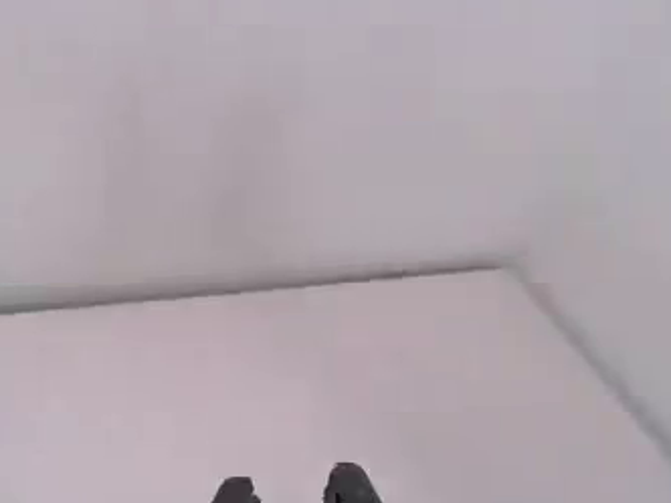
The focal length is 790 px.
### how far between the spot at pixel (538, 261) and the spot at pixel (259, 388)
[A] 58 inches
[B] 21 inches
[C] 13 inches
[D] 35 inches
[B] 21 inches

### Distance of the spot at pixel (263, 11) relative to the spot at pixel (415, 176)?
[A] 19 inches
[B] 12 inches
[B] 12 inches

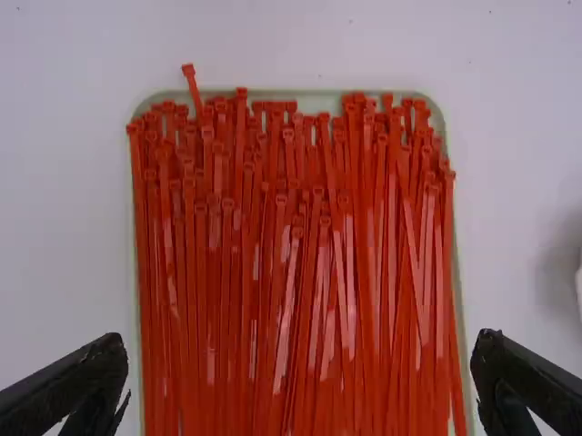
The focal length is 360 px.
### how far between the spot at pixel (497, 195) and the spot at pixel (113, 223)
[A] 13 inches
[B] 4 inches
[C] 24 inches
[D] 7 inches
[A] 13 inches

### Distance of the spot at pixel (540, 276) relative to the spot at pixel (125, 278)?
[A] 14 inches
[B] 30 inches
[A] 14 inches

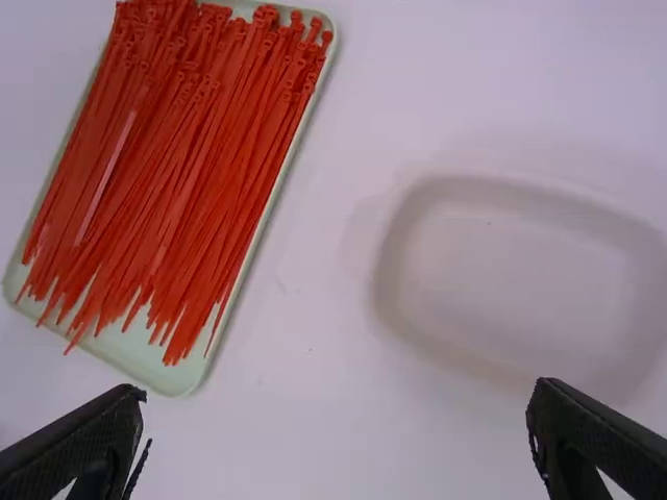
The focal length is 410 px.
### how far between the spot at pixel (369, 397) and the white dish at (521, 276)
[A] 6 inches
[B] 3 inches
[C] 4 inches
[A] 6 inches

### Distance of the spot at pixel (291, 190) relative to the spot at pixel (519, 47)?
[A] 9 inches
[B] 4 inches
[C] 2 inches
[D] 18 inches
[A] 9 inches

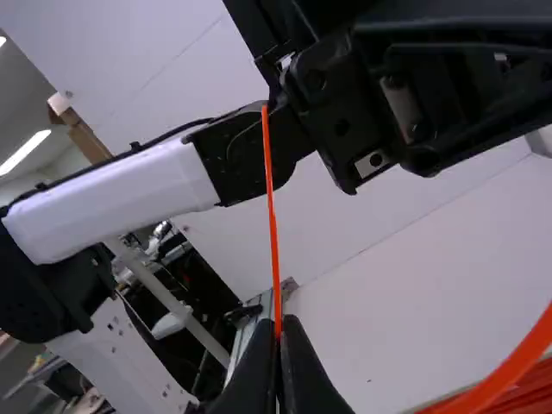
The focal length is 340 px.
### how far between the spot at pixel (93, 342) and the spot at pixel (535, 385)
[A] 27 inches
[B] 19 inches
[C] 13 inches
[B] 19 inches

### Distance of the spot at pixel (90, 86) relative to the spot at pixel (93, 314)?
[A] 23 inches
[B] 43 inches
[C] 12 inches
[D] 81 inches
[A] 23 inches

